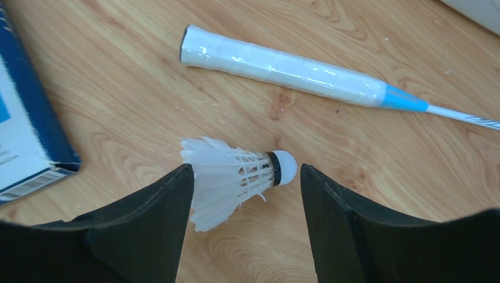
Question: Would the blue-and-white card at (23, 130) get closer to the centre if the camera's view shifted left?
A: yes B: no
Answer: A

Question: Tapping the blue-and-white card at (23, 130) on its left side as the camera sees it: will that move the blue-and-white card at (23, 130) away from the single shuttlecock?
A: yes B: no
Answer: B

